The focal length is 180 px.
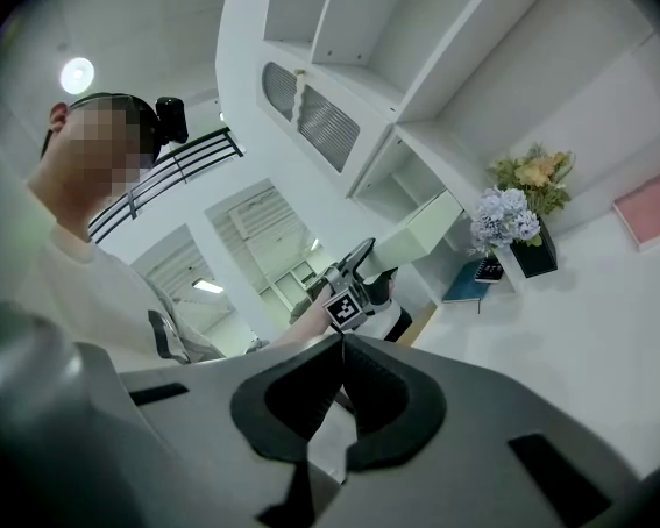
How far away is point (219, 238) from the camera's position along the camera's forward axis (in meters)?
1.513

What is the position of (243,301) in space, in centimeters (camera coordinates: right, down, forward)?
(-74.7, 33.4, 146.4)

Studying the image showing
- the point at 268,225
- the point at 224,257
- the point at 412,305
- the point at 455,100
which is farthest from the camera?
the point at 268,225

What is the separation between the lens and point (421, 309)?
1.062 meters

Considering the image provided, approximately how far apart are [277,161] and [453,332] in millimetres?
1641

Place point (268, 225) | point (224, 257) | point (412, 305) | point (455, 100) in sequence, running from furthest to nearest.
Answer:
point (268, 225) > point (224, 257) > point (412, 305) > point (455, 100)

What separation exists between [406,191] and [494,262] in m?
0.398

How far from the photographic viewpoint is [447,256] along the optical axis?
22.75 inches

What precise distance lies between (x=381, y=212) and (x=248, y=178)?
1.721 m

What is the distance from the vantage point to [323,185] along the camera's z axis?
3.516ft

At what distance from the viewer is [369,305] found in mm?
309

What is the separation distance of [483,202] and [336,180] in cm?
42.5

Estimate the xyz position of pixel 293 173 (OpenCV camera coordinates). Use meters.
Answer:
(-0.293, -0.701, 1.274)

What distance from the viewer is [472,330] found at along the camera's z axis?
0.342 m

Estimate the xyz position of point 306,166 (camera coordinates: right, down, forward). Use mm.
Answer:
(-165, -648, 1081)

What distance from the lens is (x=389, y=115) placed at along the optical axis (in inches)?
11.66

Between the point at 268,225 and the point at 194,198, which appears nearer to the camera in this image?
the point at 194,198

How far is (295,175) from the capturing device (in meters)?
1.270

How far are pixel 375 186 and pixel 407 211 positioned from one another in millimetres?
148

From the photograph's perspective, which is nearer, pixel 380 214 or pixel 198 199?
pixel 380 214

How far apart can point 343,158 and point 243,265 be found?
3575 millimetres

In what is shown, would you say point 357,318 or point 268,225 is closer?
point 357,318

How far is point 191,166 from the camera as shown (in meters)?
1.768
